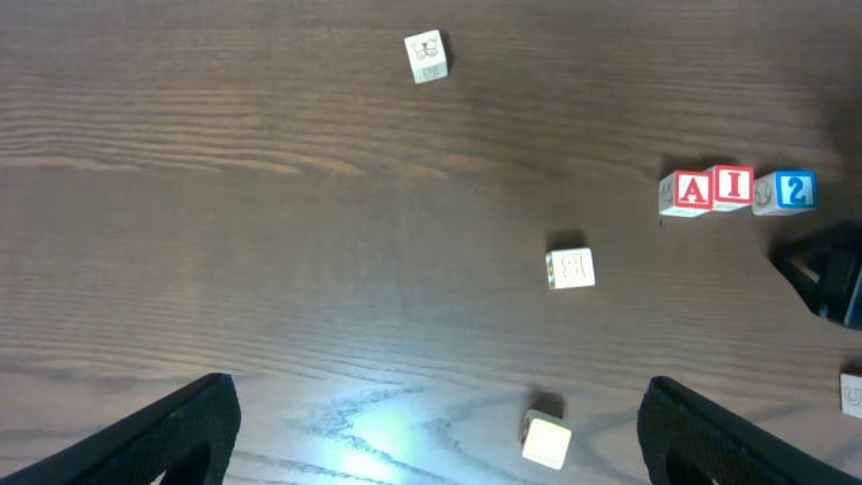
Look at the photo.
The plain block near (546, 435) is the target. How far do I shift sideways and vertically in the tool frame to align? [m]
You'd move 0.085 m to the right and 0.202 m down.

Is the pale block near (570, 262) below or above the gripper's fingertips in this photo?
The pale block near (570, 262) appears above the gripper's fingertips in the photo.

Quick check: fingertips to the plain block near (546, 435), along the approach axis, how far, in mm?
I'd say 160 mm.

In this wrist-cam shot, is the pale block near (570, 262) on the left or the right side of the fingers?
Hmm, right.

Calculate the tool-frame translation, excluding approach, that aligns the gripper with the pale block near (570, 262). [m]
The sideways and vertical offset from the gripper's axis to the pale block near (570, 262) is 0.106 m to the right and 0.091 m down.

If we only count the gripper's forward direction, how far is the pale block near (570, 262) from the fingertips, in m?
0.229 m forward.

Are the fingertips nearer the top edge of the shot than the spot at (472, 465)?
Yes.

